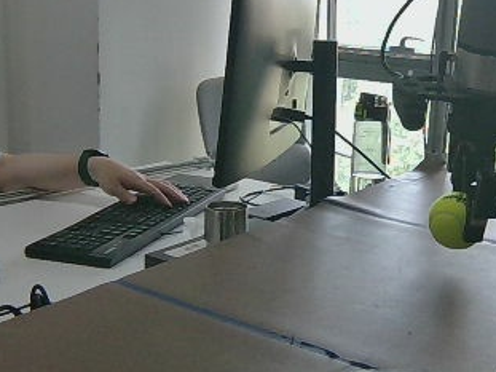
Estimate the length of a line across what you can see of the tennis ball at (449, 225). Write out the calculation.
Actual span ≈ 6.2 cm
Endpoints: (445, 195), (453, 248)
Span in pixels = √((453 - 445)² + (248 - 195)²) = 54 px
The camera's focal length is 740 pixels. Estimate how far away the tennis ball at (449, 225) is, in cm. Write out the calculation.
Depth = focal length × actual span / span in pixels = 740 × 6.2 / 54 = 85.0 cm
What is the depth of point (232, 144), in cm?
103.7
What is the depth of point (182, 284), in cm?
76.2
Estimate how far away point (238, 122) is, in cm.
104.8
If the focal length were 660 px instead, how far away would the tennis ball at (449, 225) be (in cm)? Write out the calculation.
Depth = focal length × actual span / span in pixels = 660 × 6.2 / 54 = 75.8 cm
